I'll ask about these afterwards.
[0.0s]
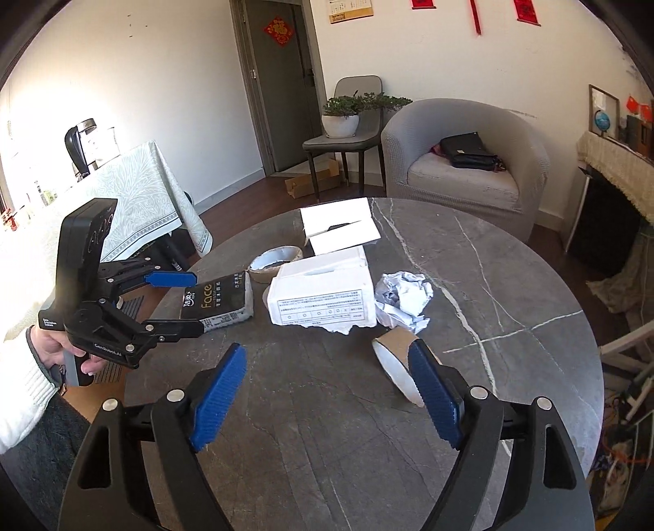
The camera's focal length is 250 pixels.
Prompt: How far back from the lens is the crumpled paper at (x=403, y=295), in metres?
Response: 0.18 meters

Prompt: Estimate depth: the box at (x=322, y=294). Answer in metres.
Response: 0.17 meters

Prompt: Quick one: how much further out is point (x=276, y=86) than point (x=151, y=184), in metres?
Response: 1.38 meters

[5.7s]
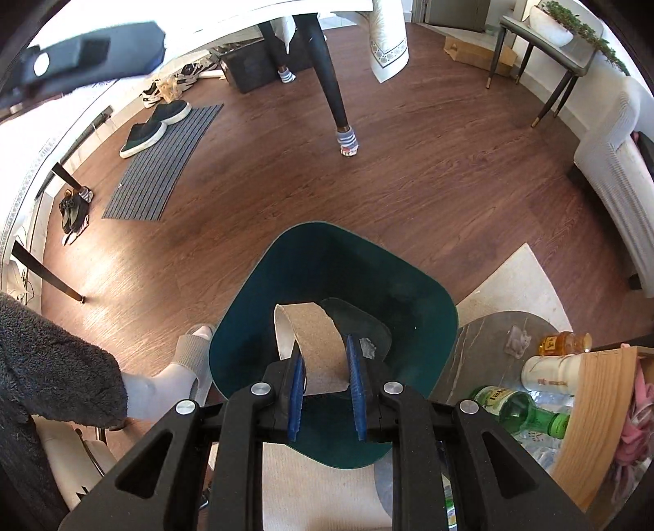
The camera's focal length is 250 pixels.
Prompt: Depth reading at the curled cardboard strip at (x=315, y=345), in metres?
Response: 0.11 meters

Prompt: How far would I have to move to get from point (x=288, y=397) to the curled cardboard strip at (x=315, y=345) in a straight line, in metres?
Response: 0.04 meters

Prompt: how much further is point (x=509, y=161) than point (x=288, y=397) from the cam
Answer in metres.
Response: 0.54 meters

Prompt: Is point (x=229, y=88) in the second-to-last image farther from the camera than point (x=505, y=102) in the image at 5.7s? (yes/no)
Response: yes

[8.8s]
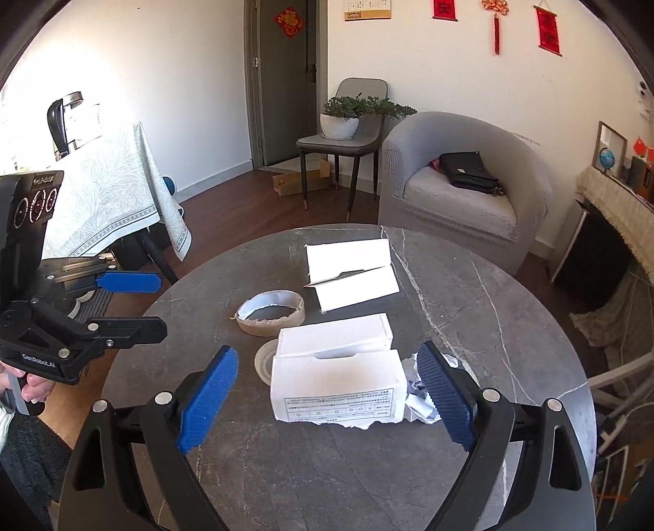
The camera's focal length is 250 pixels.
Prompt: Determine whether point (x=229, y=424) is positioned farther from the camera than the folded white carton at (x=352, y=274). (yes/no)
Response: no

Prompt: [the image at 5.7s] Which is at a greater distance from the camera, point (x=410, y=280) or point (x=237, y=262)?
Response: point (x=237, y=262)

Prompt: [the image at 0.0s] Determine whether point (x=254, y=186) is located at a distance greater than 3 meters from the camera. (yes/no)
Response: no

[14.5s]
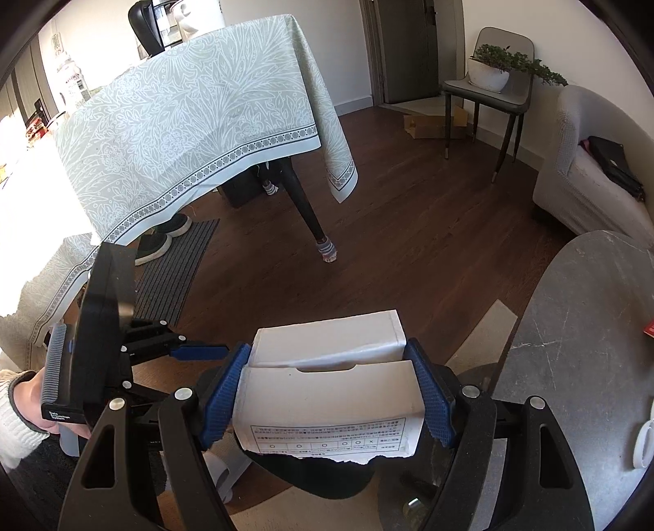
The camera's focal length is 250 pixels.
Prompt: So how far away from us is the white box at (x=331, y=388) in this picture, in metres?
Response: 0.09 meters

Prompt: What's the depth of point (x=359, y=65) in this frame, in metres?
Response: 1.50 meters

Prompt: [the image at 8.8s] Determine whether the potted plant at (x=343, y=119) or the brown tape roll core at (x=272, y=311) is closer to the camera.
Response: the brown tape roll core

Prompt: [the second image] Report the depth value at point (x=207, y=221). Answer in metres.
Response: 0.62 meters

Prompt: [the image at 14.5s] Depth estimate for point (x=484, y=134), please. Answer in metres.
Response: 1.20 meters

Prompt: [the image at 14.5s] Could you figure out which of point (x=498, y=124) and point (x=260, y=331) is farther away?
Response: point (x=498, y=124)

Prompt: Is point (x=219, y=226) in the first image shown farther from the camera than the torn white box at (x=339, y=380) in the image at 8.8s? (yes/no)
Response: yes

